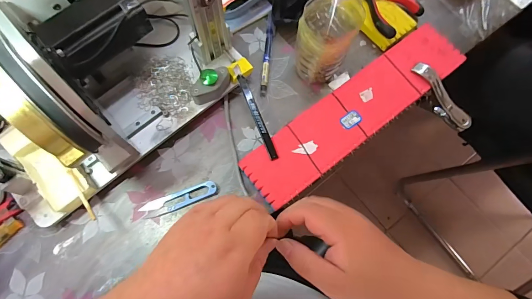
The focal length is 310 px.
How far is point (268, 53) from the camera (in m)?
0.461
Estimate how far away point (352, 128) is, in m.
0.417
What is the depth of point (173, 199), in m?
0.404
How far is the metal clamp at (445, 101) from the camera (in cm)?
44.5
